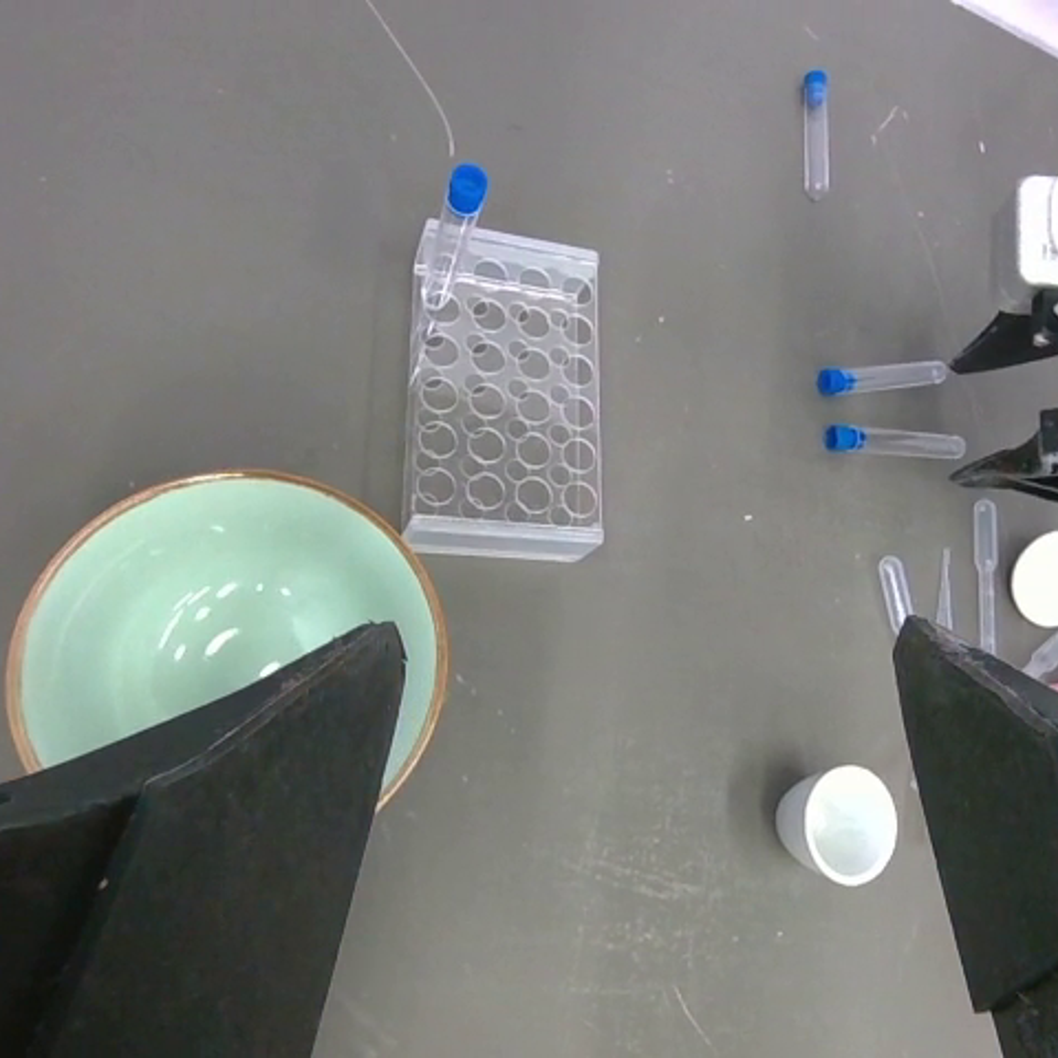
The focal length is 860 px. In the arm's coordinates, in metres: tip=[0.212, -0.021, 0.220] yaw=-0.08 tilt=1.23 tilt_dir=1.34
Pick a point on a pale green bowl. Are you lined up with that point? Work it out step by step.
Pale green bowl: pixel (214, 578)
Spot straight below the gripper: (437, 741)
Error right in the picture ≈ -0.085 m
Error up in the picture ≈ 0.047 m
Picture right, in the arm's axes = (cos(yaw), sin(yaw)) = (cos(-0.08), sin(-0.08)) = (0.997, -0.080)
Picture up, in the arm's axes = (-sin(yaw), cos(yaw)) = (0.080, 0.997)
Move = error right × picture right + error up × picture up = -0.085 × (0.997, -0.080) + 0.047 × (0.080, 0.997) = (-0.081, 0.054) m
Target = tip + move = (0.212, -0.021) + (-0.081, 0.054) = (0.131, 0.033) m
Distance to move = √((-0.081)² + 0.054²) = 0.097 m
Lined up (within 0.02 m)? 0.097 ≥ 0.02, so no
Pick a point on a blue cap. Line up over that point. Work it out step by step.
Blue cap: pixel (468, 181)
Spot straight below the gripper: (437, 741)
Error right in the picture ≈ -0.021 m (measured parallel to the ground, though from here the point appears right of the landing spot)
Error up in the picture ≈ 0.182 m
Picture right, in the arm's axes = (cos(yaw), sin(yaw)) = (cos(-0.08), sin(-0.08)) = (0.997, -0.080)
Picture up, in the arm's axes = (-sin(yaw), cos(yaw)) = (0.080, 0.997)
Move = error right × picture right + error up × picture up = -0.021 × (0.997, -0.080) + 0.182 × (0.080, 0.997) = (-0.006, 0.183) m
Target = tip + move = (0.212, -0.021) + (-0.006, 0.183) = (0.206, 0.162) m
Distance to move = √((-0.006)² + 0.183²) = 0.183 m
Already lined up (within 0.02 m)? 0.183 ≥ 0.02, so no
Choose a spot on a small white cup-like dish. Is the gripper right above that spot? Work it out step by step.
Small white cup-like dish: pixel (836, 821)
Spot straight below the gripper: (437, 741)
Error right in the picture ≈ 0.171 m
Error up in the picture ≈ -0.028 m
Picture right, in the arm's axes = (cos(yaw), sin(yaw)) = (cos(-0.08), sin(-0.08)) = (0.997, -0.080)
Picture up, in the arm's axes = (-sin(yaw), cos(yaw)) = (0.080, 0.997)
Move = error right × picture right + error up × picture up = 0.171 × (0.997, -0.080) + (-0.028) × (0.080, 0.997) = (0.168, -0.042) m
Target = tip + move = (0.212, -0.021) + (0.168, -0.042) = (0.380, -0.063) m
Distance to move = √(0.168² + (-0.042)²) = 0.173 m
Lined up (within 0.02 m)? 0.173 ≥ 0.02, so no
